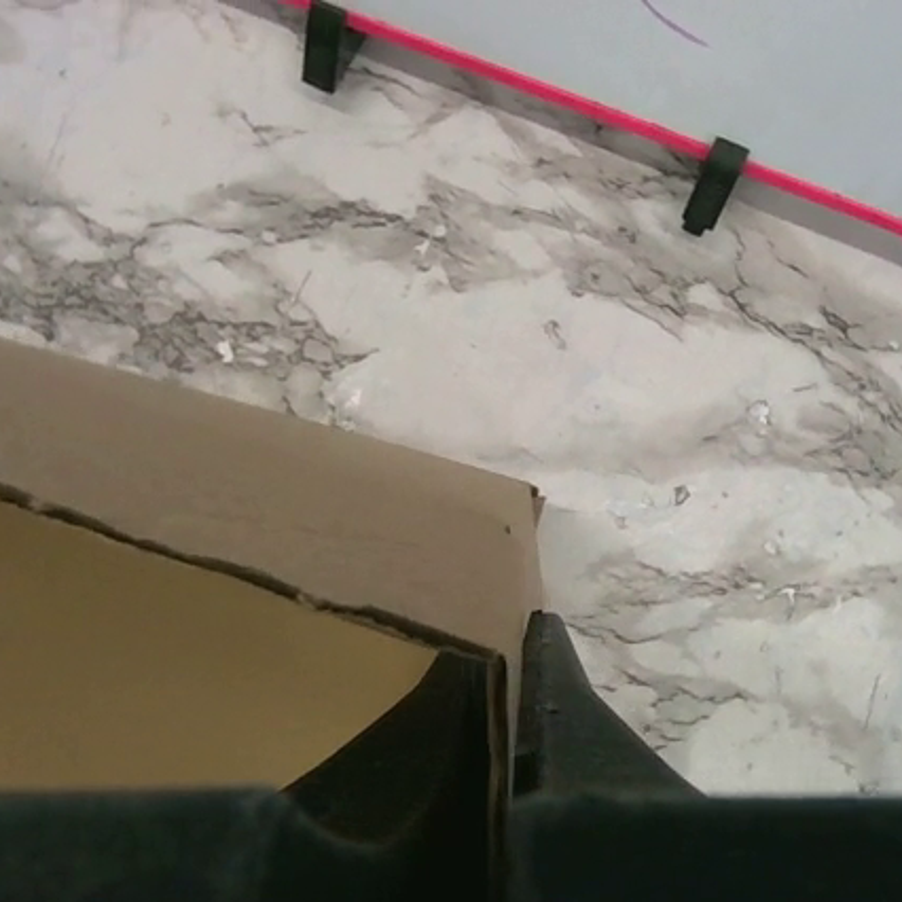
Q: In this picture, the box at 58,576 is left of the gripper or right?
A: left
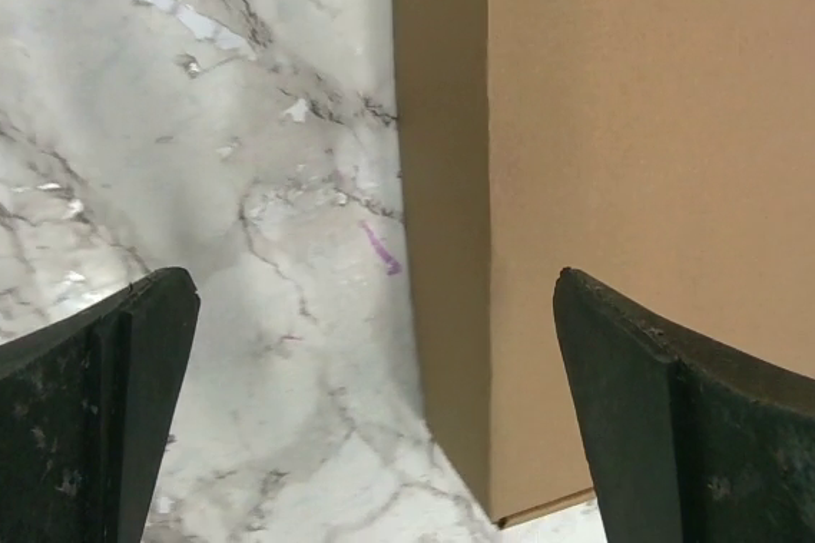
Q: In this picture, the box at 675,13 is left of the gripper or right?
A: right
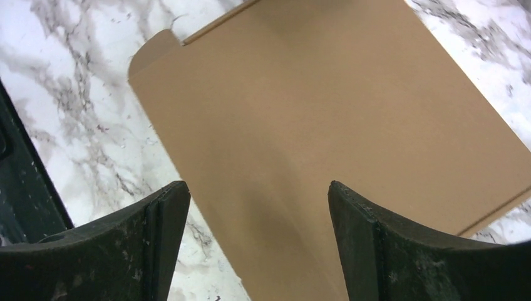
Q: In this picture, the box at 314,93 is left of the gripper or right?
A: right
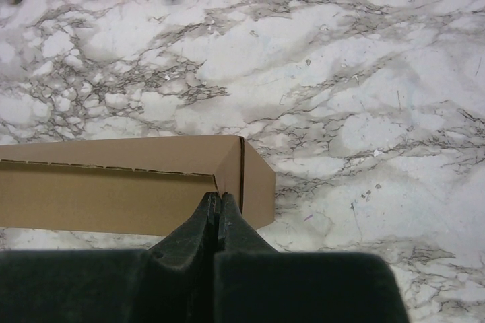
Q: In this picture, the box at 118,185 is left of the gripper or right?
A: left
